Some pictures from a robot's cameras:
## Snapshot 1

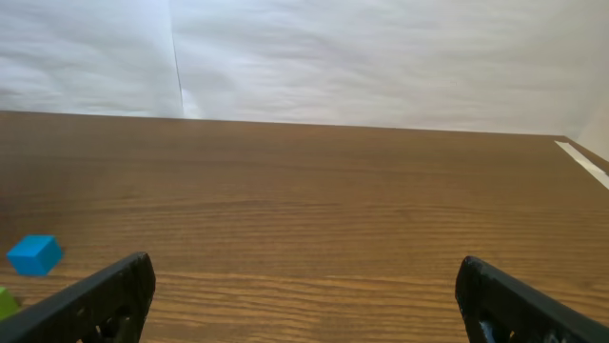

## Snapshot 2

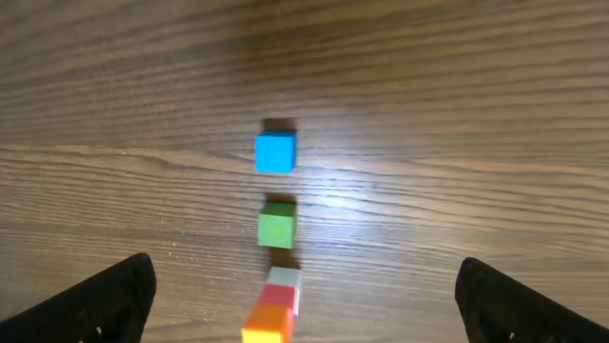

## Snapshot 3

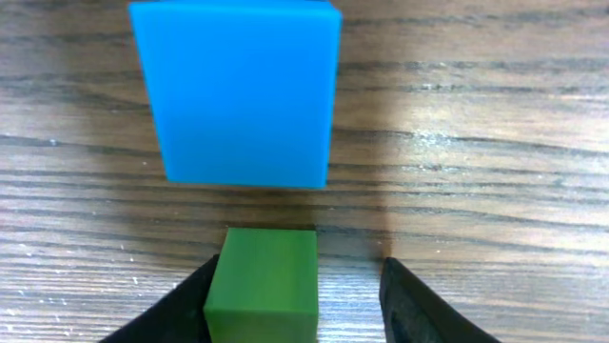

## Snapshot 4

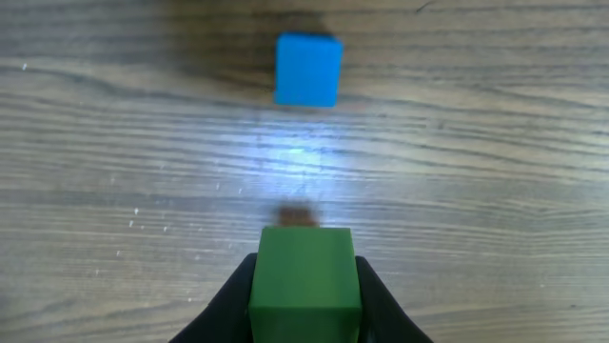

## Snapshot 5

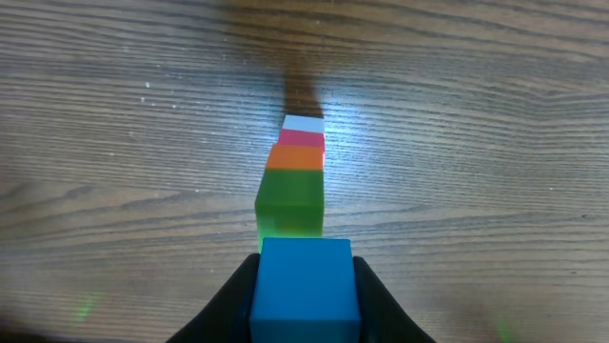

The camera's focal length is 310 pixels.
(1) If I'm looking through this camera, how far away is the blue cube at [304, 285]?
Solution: 7.7 centimeters
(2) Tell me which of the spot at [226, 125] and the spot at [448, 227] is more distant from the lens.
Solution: the spot at [448, 227]
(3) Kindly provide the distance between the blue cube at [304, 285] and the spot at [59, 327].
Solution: 37.1 centimeters
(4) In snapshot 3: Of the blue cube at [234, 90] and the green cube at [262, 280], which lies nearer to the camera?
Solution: the blue cube
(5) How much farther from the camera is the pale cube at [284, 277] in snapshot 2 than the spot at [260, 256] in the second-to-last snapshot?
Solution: 17.4 centimeters
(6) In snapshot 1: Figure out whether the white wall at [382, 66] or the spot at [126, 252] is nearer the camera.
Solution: the spot at [126, 252]
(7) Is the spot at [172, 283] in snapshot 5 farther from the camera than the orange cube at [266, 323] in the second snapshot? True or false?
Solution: true
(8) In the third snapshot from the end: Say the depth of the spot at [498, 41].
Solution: 6.3 centimeters
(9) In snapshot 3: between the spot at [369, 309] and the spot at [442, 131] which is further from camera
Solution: the spot at [369, 309]
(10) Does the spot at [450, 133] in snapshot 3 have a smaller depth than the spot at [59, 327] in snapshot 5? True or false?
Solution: true
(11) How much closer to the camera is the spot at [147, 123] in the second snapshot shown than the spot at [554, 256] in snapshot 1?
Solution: 10.4 centimeters
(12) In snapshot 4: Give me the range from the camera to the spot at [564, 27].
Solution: 15.0 centimeters
